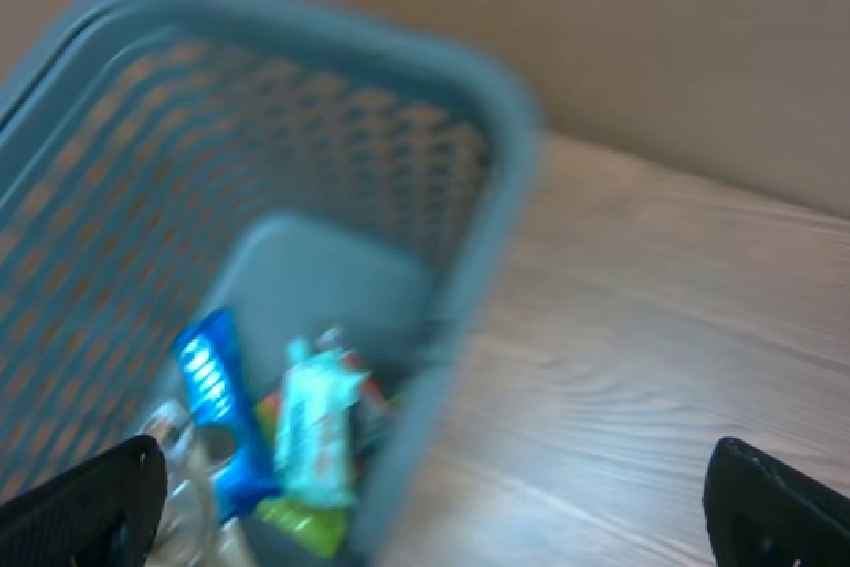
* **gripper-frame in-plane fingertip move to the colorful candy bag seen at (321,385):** 8.7 centimetres to the left; 18.9 centimetres down.
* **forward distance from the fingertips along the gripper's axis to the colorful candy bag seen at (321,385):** 27.3 centimetres.
